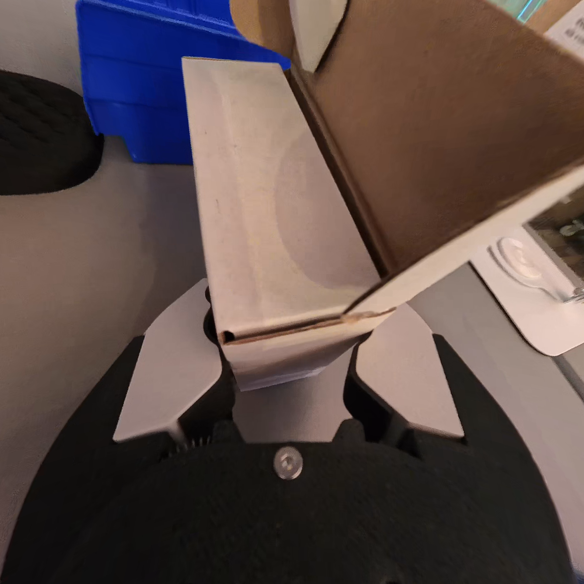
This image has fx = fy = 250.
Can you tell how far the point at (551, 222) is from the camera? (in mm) approximately 2303 mm
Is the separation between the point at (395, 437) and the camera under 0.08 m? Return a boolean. true
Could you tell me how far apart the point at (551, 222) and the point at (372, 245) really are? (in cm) approximately 334.2 cm
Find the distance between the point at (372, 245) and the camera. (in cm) approximately 7.9 cm
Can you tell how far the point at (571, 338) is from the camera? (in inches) approximately 10.6 in
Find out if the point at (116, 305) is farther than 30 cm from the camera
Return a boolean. false
